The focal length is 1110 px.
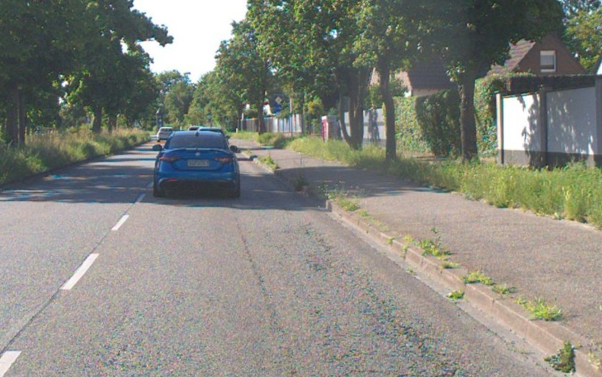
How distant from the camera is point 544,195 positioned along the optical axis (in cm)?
1681

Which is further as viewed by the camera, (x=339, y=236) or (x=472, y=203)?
(x=472, y=203)

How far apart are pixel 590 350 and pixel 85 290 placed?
16.8ft

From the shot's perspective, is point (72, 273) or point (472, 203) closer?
point (72, 273)

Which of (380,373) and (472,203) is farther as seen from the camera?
(472,203)

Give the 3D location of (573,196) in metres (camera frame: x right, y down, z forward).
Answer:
(3.77, 0.10, 15.64)

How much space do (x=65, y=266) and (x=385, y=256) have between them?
4.05m

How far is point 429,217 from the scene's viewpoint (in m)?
17.4

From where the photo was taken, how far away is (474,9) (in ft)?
86.3

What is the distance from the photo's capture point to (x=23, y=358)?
7488 millimetres

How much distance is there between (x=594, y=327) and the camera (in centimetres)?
830

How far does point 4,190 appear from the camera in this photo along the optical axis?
91.5ft

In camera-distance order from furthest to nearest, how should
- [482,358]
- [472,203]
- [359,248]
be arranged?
[472,203]
[359,248]
[482,358]

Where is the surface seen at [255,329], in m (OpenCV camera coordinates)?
(-0.37, 1.07, 8.93)

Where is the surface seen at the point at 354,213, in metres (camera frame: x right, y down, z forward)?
(0.91, 0.40, 19.25)

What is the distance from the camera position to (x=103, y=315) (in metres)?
9.31

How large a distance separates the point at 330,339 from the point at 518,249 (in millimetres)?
4869

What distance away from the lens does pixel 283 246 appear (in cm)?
1518

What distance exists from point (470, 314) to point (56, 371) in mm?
4079

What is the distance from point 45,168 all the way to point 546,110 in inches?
665

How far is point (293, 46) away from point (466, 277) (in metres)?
35.5

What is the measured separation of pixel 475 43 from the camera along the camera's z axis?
84.6 feet

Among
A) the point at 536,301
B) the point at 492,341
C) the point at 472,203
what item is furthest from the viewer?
the point at 472,203
